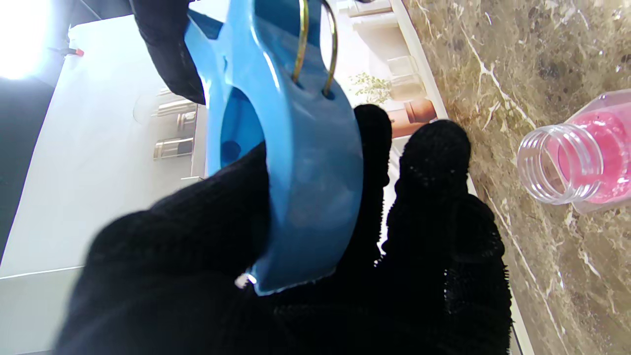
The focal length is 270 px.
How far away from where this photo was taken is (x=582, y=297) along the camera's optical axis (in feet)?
1.00

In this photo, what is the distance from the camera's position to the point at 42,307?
65.8cm

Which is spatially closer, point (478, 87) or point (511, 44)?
point (511, 44)

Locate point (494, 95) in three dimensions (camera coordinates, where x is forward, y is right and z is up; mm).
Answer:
(408, 267, 131)

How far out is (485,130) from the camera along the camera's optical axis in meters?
0.45

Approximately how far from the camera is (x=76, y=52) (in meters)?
0.95

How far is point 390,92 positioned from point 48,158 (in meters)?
1.03

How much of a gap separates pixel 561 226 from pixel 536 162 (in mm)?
232

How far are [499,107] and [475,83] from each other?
78mm

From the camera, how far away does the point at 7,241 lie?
0.72m

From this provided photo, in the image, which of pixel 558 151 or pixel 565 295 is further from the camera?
pixel 565 295

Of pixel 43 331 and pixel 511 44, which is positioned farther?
pixel 43 331

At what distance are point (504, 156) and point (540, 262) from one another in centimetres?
15.8

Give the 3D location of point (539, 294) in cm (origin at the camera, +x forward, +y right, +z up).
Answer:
(38.3, 31.7, -16.2)

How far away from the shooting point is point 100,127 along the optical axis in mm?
807

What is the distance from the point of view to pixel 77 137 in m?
0.81

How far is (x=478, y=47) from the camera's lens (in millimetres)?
427
